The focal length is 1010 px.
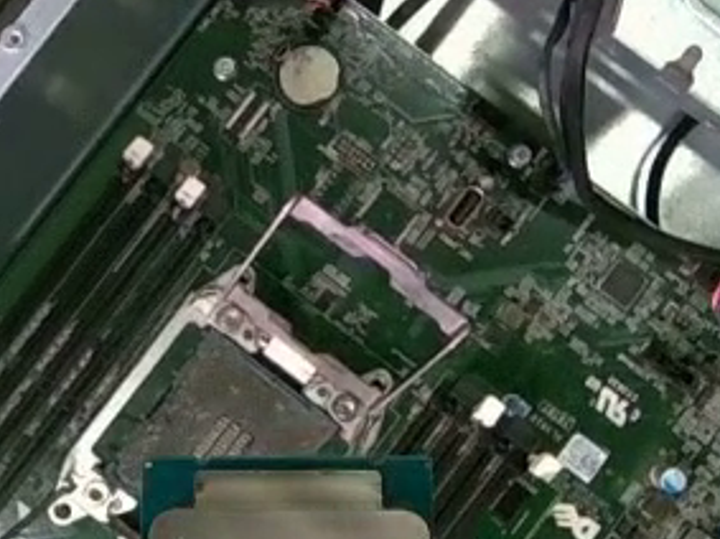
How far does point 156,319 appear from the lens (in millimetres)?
323

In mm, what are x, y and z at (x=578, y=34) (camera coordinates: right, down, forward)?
(57, -63, 274)

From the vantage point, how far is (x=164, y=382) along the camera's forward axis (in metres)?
0.324

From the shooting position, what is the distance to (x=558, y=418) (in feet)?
1.117

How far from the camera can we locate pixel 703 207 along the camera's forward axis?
0.361 metres

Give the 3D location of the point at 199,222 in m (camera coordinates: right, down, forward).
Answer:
(-0.051, -0.015, 0.316)

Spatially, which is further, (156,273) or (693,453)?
(693,453)

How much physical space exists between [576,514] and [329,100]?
6.12 inches

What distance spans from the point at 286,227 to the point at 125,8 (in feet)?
0.346

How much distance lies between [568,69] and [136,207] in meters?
0.139

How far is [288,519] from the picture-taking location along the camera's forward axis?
0.154 m

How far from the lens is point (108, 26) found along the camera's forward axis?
0.796 ft

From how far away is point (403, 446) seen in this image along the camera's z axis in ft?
1.077

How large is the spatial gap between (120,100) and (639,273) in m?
0.178

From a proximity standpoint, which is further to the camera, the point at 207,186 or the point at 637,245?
the point at 637,245

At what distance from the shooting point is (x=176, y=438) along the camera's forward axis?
32.3cm

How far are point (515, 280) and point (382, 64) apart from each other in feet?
0.272

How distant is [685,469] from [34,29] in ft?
0.843

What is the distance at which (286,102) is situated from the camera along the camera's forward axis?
32.9 centimetres

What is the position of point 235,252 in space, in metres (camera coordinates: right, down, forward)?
(-0.041, -0.005, 0.328)

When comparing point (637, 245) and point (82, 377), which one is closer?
point (82, 377)
